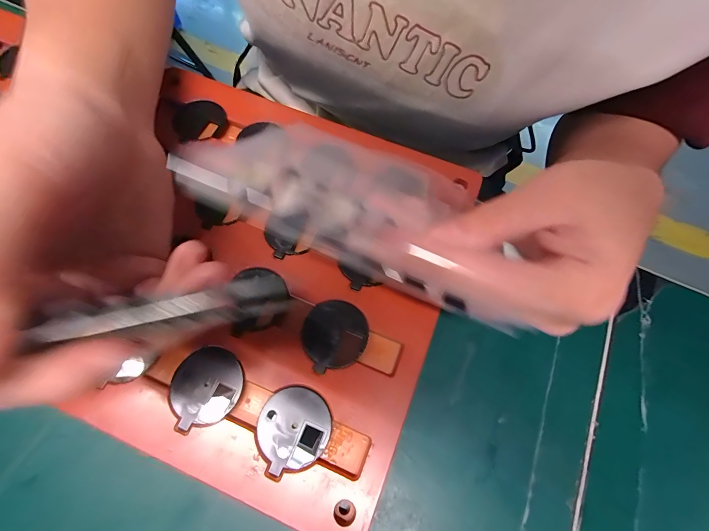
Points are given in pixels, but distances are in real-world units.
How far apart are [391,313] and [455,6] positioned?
145 millimetres

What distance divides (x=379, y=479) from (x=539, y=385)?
8.3cm

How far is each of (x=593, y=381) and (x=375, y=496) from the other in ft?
0.363

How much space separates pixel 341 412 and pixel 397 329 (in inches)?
1.66

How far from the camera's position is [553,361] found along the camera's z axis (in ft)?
0.495

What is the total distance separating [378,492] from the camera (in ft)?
0.399

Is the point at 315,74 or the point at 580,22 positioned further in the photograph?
the point at 315,74

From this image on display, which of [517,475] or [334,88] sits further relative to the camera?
[334,88]

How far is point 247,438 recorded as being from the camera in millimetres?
128

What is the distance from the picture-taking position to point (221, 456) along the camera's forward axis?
0.125 m

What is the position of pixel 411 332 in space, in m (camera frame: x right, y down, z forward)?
(0.026, 0.030, 0.144)

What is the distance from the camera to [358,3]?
0.524ft

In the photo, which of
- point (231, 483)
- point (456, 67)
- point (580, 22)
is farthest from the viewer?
point (456, 67)

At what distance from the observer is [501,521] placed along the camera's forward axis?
0.128 meters

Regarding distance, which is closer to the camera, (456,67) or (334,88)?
(456,67)

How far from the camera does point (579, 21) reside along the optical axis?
14.4 centimetres

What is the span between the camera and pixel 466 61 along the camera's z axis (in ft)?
0.548

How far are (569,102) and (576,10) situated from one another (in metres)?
0.046

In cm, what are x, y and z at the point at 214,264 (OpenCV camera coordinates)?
(-4.4, 0.0, 10.2)

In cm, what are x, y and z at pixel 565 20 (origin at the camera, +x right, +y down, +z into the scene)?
(9.4, -10.9, 14.4)

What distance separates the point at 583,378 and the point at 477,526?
0.261ft

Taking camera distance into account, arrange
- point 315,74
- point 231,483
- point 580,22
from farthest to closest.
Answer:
point 315,74 → point 580,22 → point 231,483

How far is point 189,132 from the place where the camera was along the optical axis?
0.183 meters
